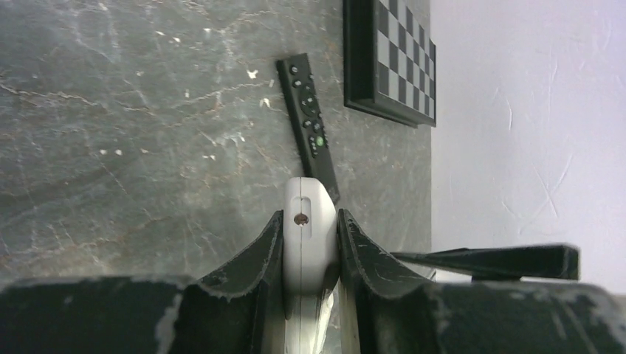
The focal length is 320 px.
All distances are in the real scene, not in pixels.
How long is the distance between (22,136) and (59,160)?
0.016 metres

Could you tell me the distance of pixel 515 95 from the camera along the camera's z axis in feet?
2.282

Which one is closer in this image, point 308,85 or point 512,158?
point 308,85

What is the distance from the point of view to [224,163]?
0.224 meters

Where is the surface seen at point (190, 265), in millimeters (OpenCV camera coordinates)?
(-81, 56, 203)

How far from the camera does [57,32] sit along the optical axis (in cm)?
14.2

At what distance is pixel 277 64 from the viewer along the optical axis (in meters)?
0.264

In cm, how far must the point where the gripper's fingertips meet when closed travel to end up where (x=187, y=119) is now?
10.9

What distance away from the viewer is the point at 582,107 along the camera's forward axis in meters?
0.639

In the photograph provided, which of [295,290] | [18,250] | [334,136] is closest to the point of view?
[295,290]

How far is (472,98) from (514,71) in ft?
0.322

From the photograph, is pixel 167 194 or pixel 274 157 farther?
pixel 274 157

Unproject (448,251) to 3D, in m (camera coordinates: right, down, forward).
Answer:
(0.106, 0.059, 0.258)

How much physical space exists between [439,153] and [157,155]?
2.345 feet

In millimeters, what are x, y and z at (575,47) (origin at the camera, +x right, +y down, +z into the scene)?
(520, -264, 638)

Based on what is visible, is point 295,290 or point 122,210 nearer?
point 295,290

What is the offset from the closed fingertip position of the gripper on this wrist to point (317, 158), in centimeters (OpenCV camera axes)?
(0.2, -3.7, 15.4)

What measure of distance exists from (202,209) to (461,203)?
0.697m

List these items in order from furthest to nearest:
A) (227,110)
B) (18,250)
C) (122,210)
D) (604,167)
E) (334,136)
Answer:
1. (604,167)
2. (334,136)
3. (227,110)
4. (122,210)
5. (18,250)

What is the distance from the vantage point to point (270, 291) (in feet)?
0.262

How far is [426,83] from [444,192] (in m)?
0.327

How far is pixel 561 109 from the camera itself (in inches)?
25.86

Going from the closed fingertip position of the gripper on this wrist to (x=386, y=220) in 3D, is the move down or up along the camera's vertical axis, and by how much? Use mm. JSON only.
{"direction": "down", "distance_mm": 49}

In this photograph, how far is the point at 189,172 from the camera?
201mm

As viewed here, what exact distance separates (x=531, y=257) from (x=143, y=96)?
25.5 centimetres

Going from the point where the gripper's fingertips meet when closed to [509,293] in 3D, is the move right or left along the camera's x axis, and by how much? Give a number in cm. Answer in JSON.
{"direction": "right", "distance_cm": 2.2}

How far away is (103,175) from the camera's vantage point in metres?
0.158
